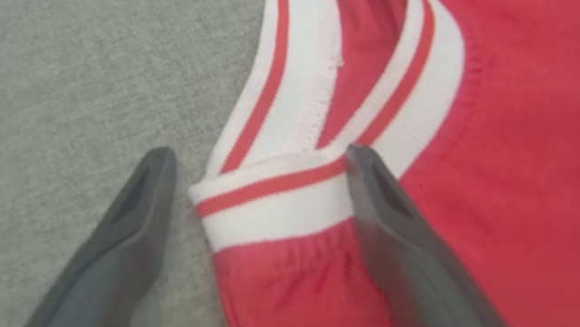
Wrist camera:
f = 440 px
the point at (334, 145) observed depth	10.7 cm
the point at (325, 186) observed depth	10.1 cm
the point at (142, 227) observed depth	7.9 cm
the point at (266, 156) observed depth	10.4 cm
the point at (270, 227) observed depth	9.3 cm
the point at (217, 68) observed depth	12.3 cm
